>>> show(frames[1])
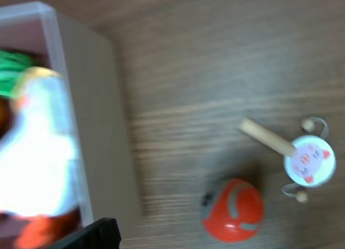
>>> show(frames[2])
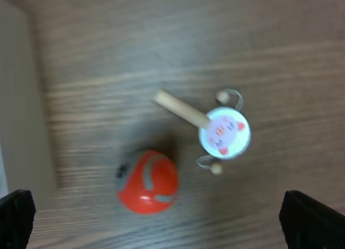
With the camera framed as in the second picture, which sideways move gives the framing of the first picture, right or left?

Left

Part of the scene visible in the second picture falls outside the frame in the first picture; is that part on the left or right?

Right

